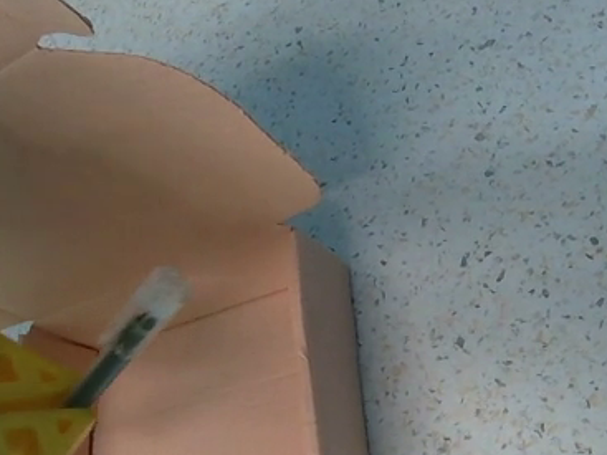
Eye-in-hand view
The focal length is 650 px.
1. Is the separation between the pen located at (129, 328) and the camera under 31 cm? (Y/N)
Y
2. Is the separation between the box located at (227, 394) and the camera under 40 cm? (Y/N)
Y
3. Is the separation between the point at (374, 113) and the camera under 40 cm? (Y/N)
Y
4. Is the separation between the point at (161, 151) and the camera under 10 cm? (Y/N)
N
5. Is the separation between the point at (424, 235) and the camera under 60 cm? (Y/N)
Y
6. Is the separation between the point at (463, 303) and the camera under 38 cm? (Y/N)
Y
